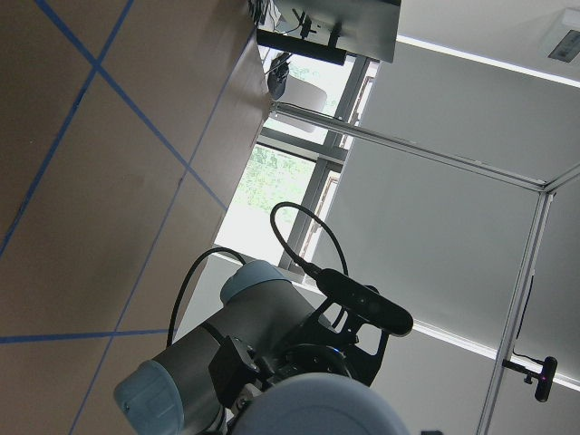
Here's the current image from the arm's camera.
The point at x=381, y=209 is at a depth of 255.7 cm.
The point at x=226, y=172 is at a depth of 122.5 cm.
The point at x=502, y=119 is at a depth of 260.0 cm.
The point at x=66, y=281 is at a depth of 68.5 cm.
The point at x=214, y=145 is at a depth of 107.4 cm.
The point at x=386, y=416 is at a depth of 19.2 cm.
